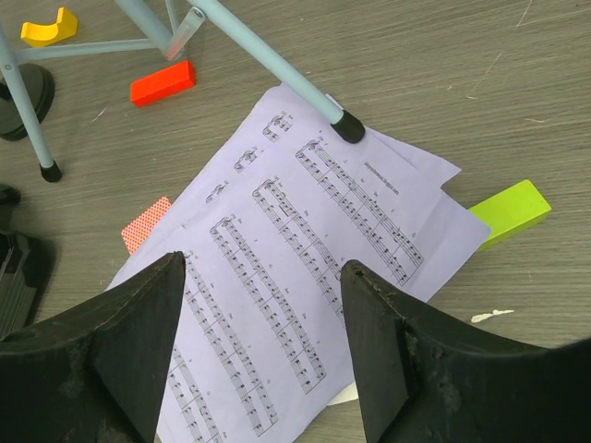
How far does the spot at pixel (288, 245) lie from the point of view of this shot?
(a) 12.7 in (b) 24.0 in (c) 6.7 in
a
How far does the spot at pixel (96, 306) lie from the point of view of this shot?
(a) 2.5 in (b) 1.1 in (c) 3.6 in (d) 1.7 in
c
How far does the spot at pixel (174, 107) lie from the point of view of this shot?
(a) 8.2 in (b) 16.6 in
b
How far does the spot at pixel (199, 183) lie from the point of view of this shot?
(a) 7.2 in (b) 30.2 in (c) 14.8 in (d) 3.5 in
c
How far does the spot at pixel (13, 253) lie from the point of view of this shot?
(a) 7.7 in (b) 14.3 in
b
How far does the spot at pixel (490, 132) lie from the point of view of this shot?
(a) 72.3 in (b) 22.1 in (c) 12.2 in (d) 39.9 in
c
